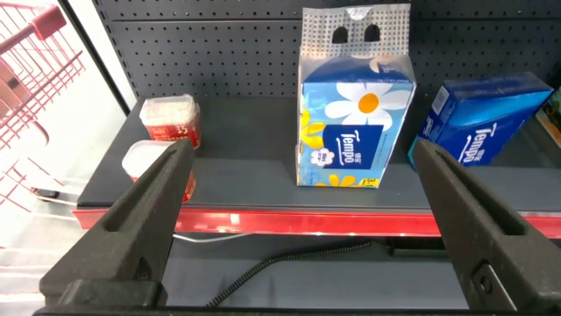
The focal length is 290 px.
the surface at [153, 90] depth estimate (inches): 25
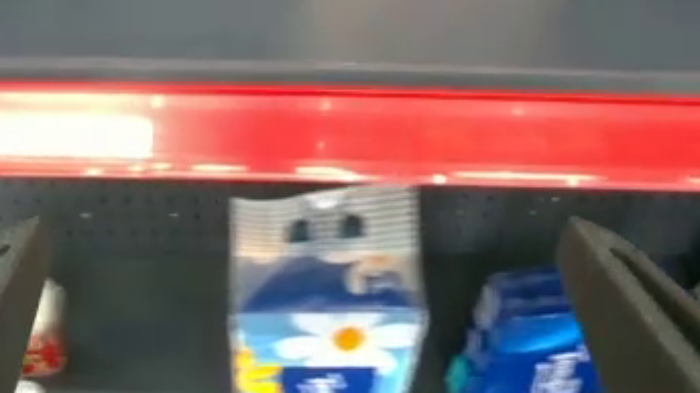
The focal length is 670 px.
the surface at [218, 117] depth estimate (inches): 11
